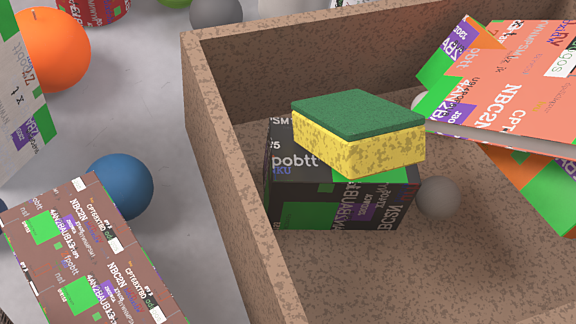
(1) Work out how far the sponge at (359, 132) is from the camera's viewpoint.
A. 0.079 m
B. 0.037 m
C. 0.355 m
D. 0.167 m
Solution: C. 0.355 m
(2) how far apart the ball at (438, 198) and the spot at (308, 191)
A. 0.077 m
B. 0.120 m
Solution: B. 0.120 m
(3) From this vantage point, how far off is the box at (327, 191)?
A. 0.091 m
B. 0.200 m
C. 0.437 m
D. 0.042 m
Solution: C. 0.437 m
